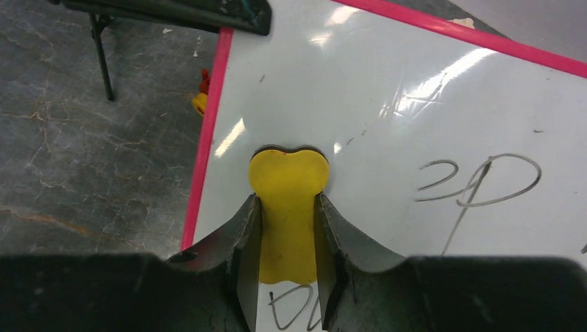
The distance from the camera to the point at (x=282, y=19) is 13.1 centimetres.
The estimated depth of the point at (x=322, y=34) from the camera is 13.5 centimetres.
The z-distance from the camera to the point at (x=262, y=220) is 13.5 centimetres.
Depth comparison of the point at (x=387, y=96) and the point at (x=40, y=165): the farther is the point at (x=40, y=165).
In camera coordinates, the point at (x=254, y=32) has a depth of 13.0 centimetres.
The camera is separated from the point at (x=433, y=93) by 14.2 centimetres.
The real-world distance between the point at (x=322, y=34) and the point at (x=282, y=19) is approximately 1.9 centimetres.
